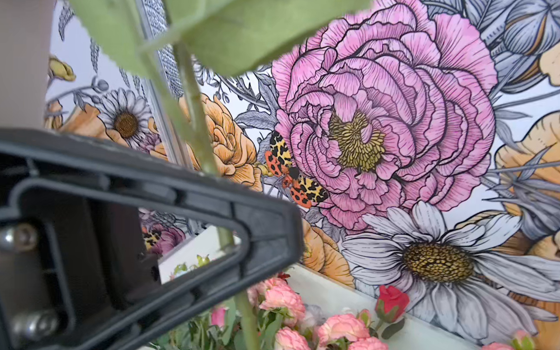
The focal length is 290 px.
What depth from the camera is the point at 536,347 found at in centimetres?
42.0

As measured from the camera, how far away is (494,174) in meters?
0.367

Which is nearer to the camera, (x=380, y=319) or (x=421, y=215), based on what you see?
(x=421, y=215)

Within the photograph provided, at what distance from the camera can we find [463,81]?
0.353 meters

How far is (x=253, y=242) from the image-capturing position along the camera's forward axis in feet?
0.254

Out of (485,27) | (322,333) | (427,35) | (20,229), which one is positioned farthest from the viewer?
(322,333)

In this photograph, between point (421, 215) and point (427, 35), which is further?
point (421, 215)

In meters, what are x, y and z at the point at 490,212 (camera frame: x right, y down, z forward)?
(0.283, 0.049, 0.387)

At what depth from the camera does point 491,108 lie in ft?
1.134

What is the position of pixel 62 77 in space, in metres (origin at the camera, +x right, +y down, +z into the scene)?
(-0.404, -0.164, 0.577)

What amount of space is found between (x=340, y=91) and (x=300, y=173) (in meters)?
0.170

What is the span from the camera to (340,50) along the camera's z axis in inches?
16.96

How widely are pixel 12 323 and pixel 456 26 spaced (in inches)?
16.45

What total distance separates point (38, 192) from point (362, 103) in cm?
42.0

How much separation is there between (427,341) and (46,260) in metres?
0.571

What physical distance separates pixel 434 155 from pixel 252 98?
328 millimetres

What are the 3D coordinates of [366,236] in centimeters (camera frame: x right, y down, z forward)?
(16.1, 10.9, 53.4)

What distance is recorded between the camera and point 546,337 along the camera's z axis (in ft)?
1.323

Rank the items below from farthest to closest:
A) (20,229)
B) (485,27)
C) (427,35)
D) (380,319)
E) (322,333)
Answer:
(380,319) > (322,333) > (427,35) > (485,27) > (20,229)

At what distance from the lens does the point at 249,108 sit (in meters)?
0.585

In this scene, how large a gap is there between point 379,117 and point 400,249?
0.219 meters

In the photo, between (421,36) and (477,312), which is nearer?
(421,36)

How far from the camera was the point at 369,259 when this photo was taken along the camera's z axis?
553mm
